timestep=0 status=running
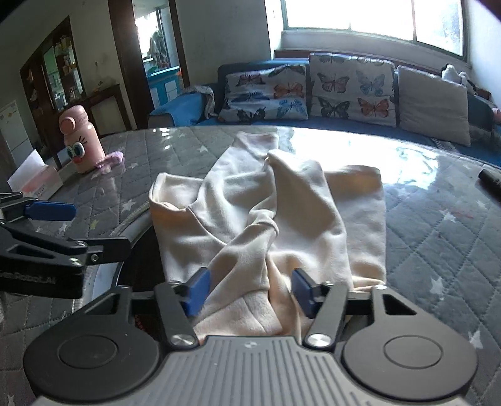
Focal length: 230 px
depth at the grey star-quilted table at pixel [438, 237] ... 0.199 m
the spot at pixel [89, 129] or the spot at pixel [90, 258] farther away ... The spot at pixel [89, 129]
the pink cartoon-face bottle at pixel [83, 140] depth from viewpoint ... 0.388 m
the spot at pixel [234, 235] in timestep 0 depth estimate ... 0.230 m
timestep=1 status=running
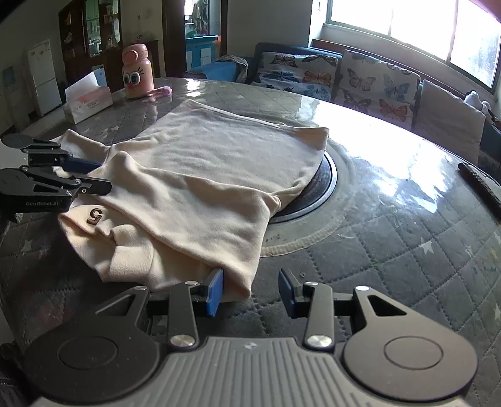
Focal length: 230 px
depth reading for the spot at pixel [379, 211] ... 0.242 m
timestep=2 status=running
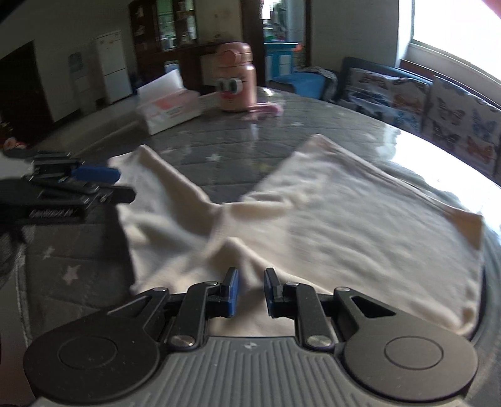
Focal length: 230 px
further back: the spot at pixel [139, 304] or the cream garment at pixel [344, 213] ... The cream garment at pixel [344, 213]
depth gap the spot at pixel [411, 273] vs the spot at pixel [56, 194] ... 0.045 m
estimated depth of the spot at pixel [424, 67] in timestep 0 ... 1.339 m
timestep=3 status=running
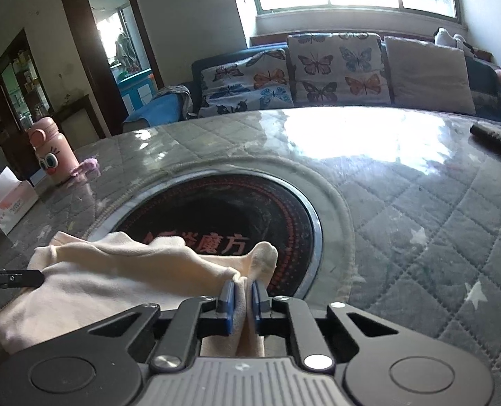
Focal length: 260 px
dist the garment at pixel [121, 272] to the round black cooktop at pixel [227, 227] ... 0.109 m
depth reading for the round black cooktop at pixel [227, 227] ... 0.245 m
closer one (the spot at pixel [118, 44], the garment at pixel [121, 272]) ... The garment at pixel [121, 272]
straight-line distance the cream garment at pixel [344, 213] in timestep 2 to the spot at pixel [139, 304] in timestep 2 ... 0.215 m
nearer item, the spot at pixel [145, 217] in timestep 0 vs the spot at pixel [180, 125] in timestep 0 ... The spot at pixel [145, 217] in timestep 0
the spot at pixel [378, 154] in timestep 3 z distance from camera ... 0.292 m
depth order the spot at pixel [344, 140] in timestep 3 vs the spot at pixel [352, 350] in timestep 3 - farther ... The spot at pixel [344, 140] in timestep 3
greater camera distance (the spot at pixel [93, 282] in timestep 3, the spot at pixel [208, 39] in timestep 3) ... The spot at pixel [208, 39] in timestep 3
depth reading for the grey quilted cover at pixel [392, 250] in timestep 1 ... 0.203 m
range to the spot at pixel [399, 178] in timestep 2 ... 0.278 m
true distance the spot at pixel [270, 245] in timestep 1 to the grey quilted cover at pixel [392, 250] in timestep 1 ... 0.126 m
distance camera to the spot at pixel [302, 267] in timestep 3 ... 0.190 m
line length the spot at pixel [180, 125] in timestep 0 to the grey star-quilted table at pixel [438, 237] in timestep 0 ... 1.406 m
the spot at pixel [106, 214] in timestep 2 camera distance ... 0.249 m
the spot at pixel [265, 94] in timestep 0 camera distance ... 1.437 m
